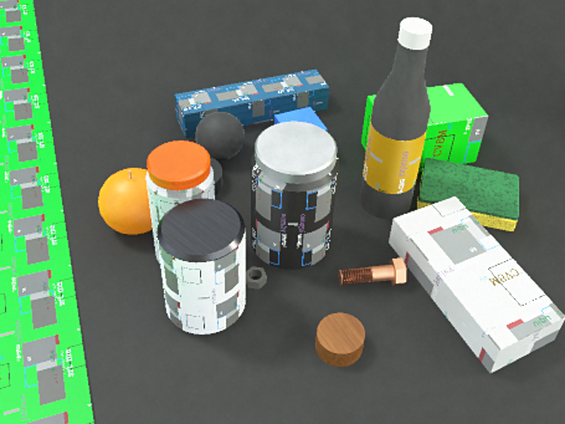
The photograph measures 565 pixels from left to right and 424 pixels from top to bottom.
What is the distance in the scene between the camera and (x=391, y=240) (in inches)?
28.92

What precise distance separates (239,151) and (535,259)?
360 millimetres

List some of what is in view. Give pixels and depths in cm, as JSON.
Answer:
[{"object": "box", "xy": [476, 282], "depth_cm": 65.7}, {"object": "bottle", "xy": [397, 127], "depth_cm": 67.4}, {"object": "sponge", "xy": [472, 192], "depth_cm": 76.7}, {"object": "can", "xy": [203, 265], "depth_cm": 58.5}]

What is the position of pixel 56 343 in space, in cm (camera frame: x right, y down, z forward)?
(-44.3, 25.8, 145.6)

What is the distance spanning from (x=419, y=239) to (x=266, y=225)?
156mm

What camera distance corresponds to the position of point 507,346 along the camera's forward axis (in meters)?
0.608

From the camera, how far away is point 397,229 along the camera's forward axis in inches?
28.10

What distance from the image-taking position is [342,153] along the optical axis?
845mm

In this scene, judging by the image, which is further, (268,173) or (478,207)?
(478,207)

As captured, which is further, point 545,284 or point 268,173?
point 545,284

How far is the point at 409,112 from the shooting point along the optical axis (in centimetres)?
66.4

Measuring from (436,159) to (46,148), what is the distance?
132.7 cm

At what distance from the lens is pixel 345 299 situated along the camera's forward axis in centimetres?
69.0

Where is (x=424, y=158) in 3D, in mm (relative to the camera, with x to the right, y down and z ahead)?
(170, -63, 809)

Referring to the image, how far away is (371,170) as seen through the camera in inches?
28.82

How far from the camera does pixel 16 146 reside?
1868 mm

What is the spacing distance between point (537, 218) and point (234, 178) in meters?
0.356
